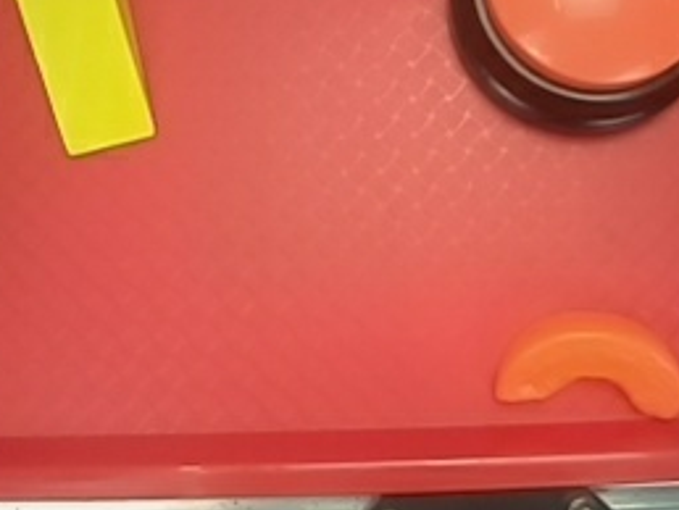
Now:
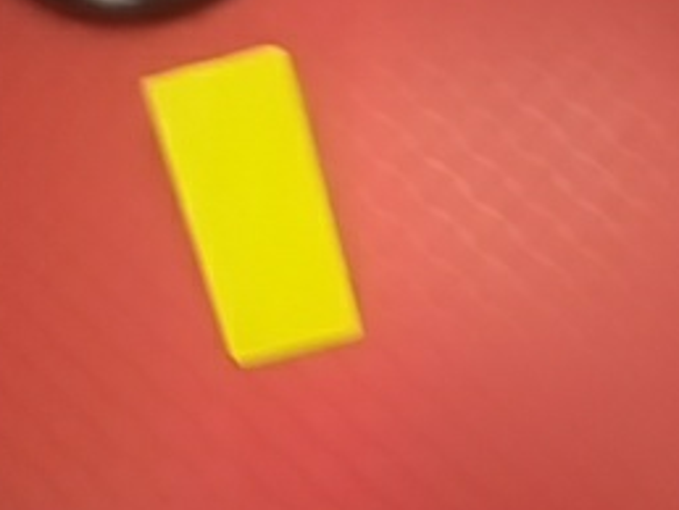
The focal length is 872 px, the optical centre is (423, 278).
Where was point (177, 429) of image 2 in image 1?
[29, 200]
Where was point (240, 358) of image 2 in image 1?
[72, 152]
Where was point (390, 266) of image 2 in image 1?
[180, 90]
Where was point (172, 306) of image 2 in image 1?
[28, 115]
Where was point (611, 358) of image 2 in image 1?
[335, 157]
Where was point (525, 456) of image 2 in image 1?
[270, 223]
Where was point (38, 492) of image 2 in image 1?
out of view
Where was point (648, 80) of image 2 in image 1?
out of view
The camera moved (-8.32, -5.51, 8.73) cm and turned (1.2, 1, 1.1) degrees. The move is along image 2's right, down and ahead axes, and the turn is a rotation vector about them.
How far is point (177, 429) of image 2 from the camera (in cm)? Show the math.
Same point in image 1: (29, 200)
Lens distortion: small
Without the rotation = (29, 200) rotated by (-1.2, -1, -1.1) degrees = (10, 226)
Parallax in y = 226 - 429 = -203 px
Pixels from centre = 226 - 278 = -52 px
Depth = (focal length · move down - pixels from centre · move ahead) / parallax = (872 · (-5.51) - (-52) · 8.73) / (-203) = (-4804.72 - (-453.96)) / (-203) = -4350.76 / (-203) = 21.4 cm
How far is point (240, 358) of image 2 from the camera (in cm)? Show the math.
Same point in image 1: (72, 152)
Lens distortion: small
Without the rotation = (72, 152) rotated by (-1.2, -1, -1.1) degrees = (53, 177)
Parallax in x = 53 - 240 = -187 px
Pixels from centre = 53 - 423 = -370 px
Depth = (focal length · move right - pixels from centre · move ahead) / parallax = (872 · (-8.32) - (-370) · 8.73) / (-187) = (-7255.04 - (-3230.1)) / (-187) = -4024.94 / (-187) = 21.5 cm
